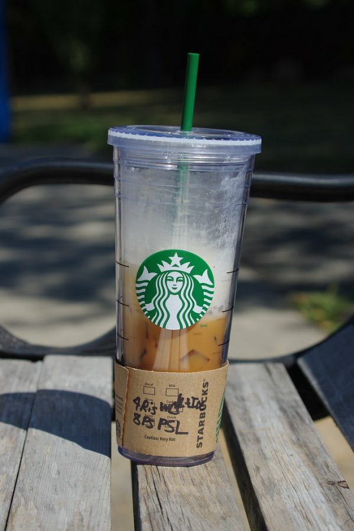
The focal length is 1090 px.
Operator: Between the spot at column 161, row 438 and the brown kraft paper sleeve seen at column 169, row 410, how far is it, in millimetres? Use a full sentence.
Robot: In the real scene, the brown kraft paper sleeve seen at column 169, row 410 and the spot at column 161, row 438 are separated by 21 millimetres, point to point.
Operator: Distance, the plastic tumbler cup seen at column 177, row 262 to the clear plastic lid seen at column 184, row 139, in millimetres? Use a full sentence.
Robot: The distance from the plastic tumbler cup seen at column 177, row 262 to the clear plastic lid seen at column 184, row 139 is 81 millimetres.
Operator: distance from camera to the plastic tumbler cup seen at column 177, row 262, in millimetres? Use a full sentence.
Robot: From the viewpoint of this photo, the plastic tumbler cup seen at column 177, row 262 is 716 millimetres away.
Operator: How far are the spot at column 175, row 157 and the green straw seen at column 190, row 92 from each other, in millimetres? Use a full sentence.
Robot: The segment joining the spot at column 175, row 157 and the green straw seen at column 190, row 92 has a length of 51 millimetres.
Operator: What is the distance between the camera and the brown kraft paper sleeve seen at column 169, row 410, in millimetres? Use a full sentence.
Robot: The brown kraft paper sleeve seen at column 169, row 410 lies at roughly 743 millimetres from the camera.
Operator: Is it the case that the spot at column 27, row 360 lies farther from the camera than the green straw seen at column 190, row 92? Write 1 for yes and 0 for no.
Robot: 1
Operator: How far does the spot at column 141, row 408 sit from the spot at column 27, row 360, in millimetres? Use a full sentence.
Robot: Going straight from the spot at column 27, row 360 to the spot at column 141, row 408 covers 252 millimetres.
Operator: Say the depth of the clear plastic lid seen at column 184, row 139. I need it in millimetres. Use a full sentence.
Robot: The camera sees the clear plastic lid seen at column 184, row 139 at a depth of 701 millimetres.
